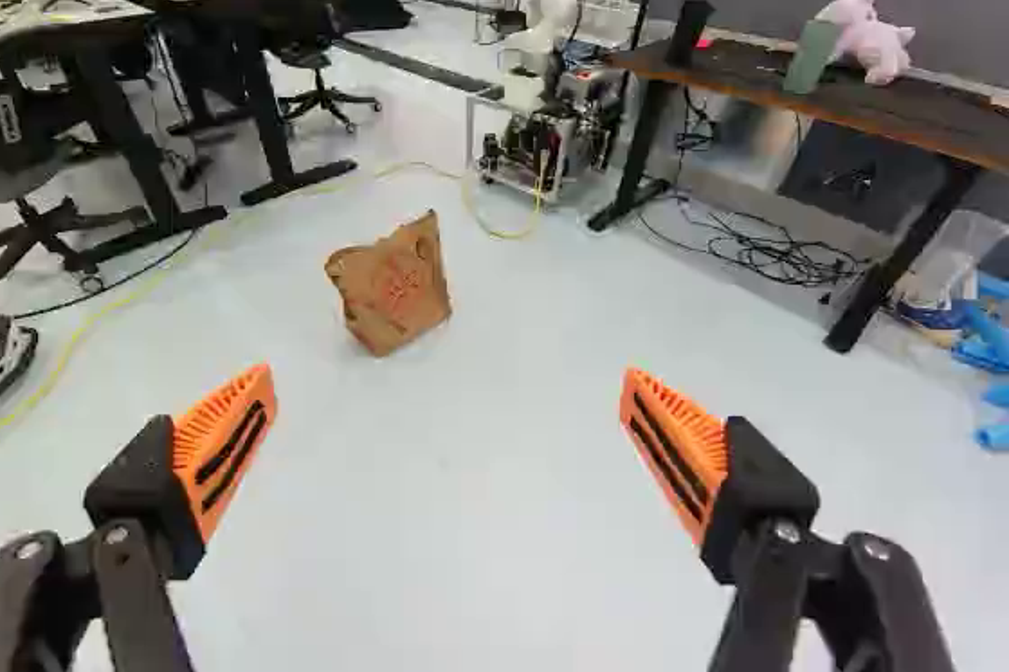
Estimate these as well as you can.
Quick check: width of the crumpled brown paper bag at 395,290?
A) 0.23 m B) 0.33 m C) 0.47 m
B) 0.33 m
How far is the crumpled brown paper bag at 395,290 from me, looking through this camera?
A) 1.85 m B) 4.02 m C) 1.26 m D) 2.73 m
C) 1.26 m
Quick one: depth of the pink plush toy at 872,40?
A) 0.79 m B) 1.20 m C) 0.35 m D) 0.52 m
B) 1.20 m
